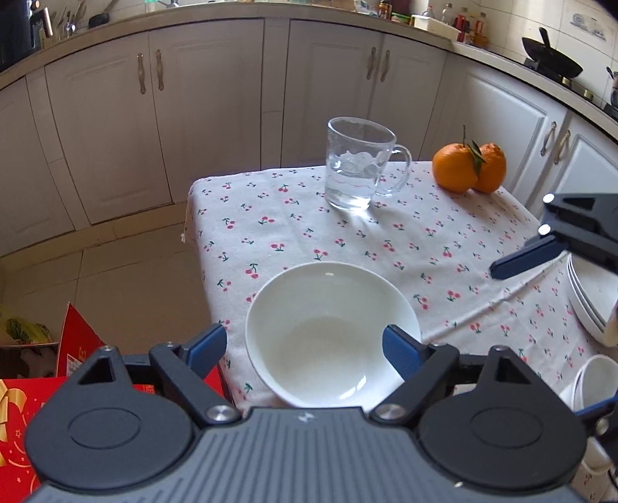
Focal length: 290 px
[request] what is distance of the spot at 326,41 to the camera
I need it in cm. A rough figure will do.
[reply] ~79 cm
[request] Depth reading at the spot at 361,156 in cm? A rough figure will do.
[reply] ~28 cm
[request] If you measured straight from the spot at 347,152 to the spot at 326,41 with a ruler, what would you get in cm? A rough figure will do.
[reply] ~82 cm
